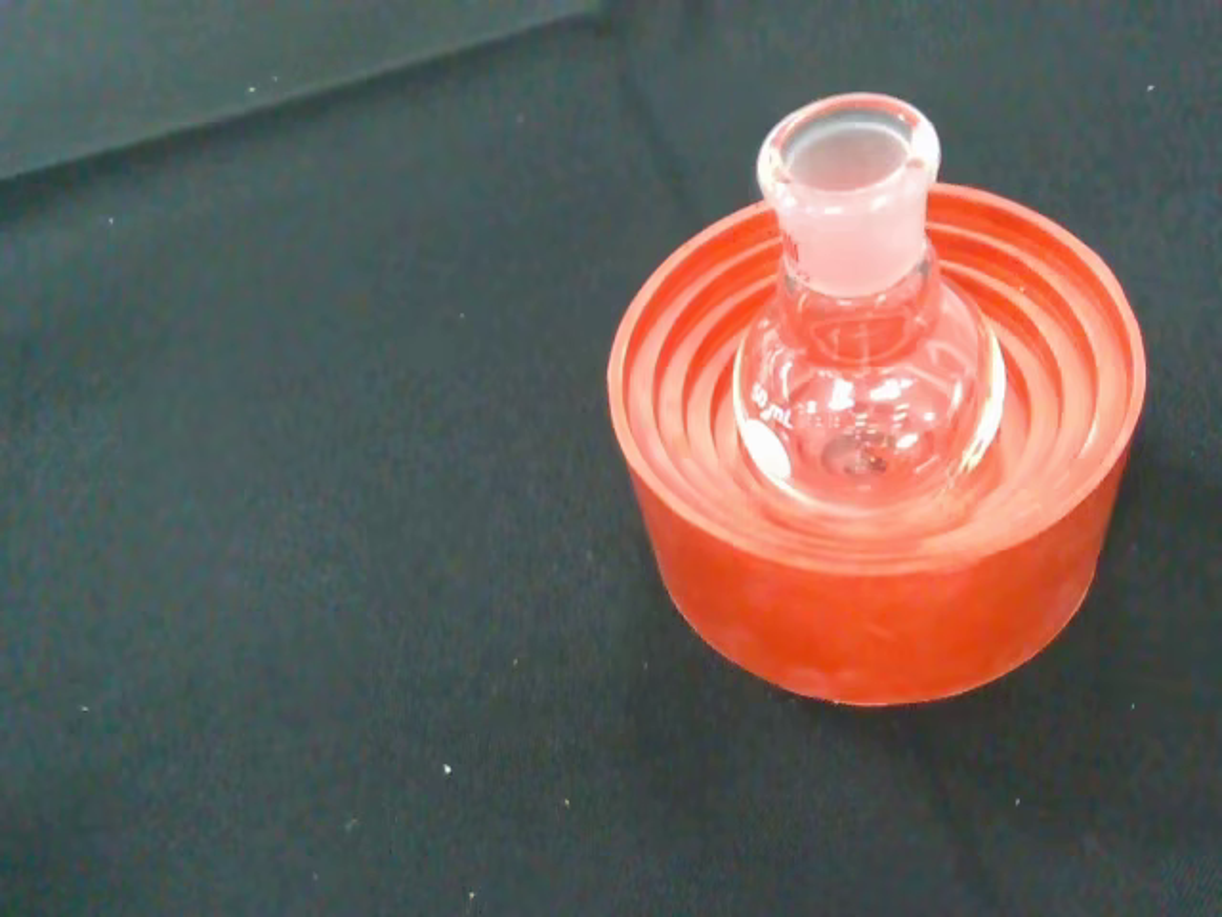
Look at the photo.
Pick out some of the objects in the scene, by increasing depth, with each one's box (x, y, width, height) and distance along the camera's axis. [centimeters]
1. red flask stand: [607, 185, 539, 520], 20.0 cm
2. clear glass flask: [733, 94, 273, 424], 20.2 cm

